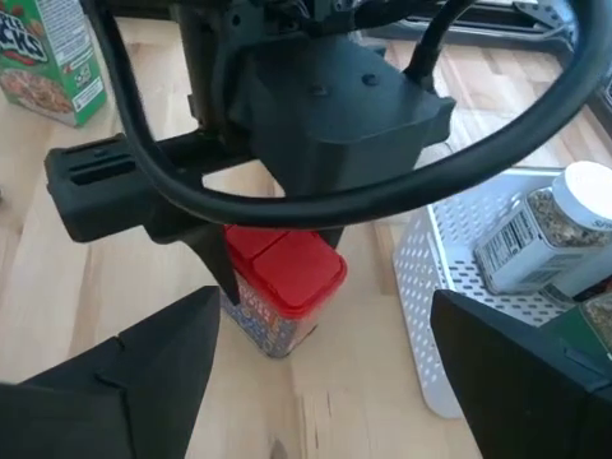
what is distance between the spot at (5, 114) and the red lid located at (283, 279)
[millimetres] Answer in JSON.
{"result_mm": 301}
What is the distance between the camera and the spot at (403, 83)? [millimetres] Answer in JSON.
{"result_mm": 133}
Check whether the distance from the camera to the spot at (56, 222) exceeds 700 mm. Answer in JSON.
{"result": false}
